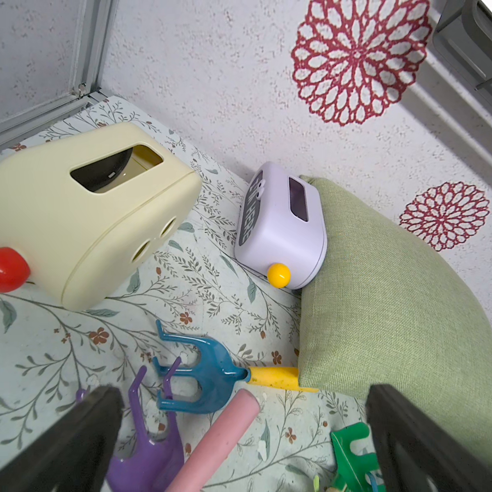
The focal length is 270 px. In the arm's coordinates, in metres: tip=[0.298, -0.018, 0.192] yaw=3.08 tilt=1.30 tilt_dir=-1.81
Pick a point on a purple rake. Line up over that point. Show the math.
Purple rake: at (150, 459)
Where the gripper would land: (127, 470)
Offset right in the picture ≈ 0.017 m
Offset up in the picture ≈ 0.008 m
Picture right, in the arm's axes = (cos(yaw), sin(yaw)) = (cos(3.08), sin(3.08)) = (-0.998, 0.062)
Picture up, in the arm's axes = (-sin(yaw), cos(yaw)) = (-0.062, -0.998)
Move = offset right * picture right + offset up * picture up = 0.017 * (-0.998, 0.062) + 0.008 * (-0.062, -0.998) = (-0.017, -0.007) m
Goal = tip + move = (0.298, -0.018) + (-0.017, -0.007) = (0.281, -0.025) m
Distance to move = sqrt((-0.017)^2 + (-0.007)^2) = 0.018 m
Lined up to begin with (within 0.02 m)? 0.018 < 0.02, so yes
